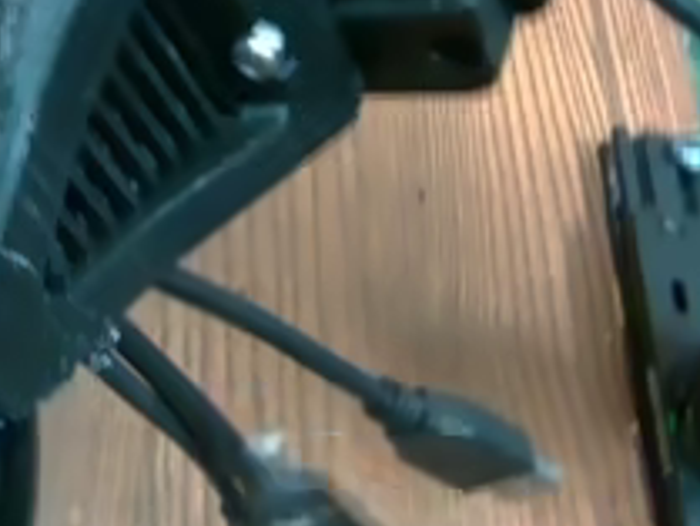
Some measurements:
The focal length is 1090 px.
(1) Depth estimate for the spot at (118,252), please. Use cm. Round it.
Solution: 14 cm.
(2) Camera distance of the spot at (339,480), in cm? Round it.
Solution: 44 cm.
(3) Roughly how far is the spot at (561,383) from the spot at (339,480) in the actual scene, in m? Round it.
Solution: 0.11 m.
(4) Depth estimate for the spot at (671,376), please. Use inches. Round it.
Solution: 19 in.
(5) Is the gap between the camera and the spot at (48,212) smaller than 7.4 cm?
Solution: No.
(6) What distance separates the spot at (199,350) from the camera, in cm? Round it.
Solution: 45 cm.
